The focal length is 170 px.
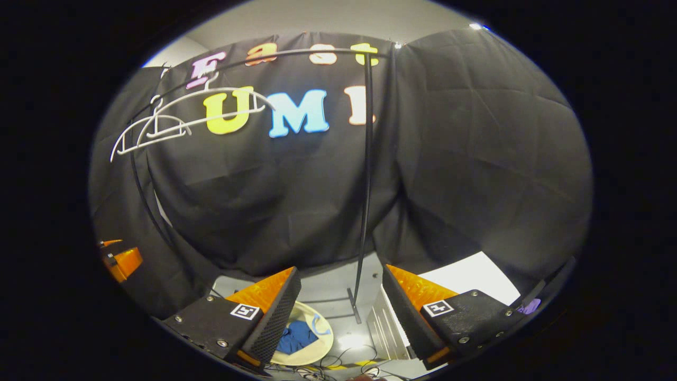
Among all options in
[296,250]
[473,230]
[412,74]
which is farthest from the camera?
[296,250]

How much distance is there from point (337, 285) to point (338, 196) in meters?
0.75

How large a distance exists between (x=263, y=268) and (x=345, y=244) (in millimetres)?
651

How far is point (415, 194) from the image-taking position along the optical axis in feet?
2.92

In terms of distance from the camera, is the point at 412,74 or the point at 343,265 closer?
the point at 412,74

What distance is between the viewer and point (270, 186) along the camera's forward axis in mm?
887

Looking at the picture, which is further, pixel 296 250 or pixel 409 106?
pixel 296 250

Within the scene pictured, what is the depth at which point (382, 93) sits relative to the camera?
86.0cm

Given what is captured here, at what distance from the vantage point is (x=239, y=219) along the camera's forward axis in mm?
876

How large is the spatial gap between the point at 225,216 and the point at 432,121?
1.29m

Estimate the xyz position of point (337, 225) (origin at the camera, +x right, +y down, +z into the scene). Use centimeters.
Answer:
(-1.8, 23.2, 111.2)

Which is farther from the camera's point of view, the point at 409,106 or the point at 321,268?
the point at 321,268

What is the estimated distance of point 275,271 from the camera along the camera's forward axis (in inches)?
42.71

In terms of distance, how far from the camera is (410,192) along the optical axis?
0.94 meters

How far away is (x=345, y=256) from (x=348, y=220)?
0.38 metres

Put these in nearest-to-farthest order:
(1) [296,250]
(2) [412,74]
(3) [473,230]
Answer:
(3) [473,230], (2) [412,74], (1) [296,250]

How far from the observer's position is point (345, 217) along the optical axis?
1117 mm

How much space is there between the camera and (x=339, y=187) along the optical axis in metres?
1.03

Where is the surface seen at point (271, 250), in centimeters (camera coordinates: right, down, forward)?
(-45.3, 41.7, 100.4)

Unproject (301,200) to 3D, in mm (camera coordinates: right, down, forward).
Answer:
(-231, 42, 993)

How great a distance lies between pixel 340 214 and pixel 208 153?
3.040ft

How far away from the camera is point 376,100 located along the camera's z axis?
0.87m

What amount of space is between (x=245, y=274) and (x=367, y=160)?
4.317ft
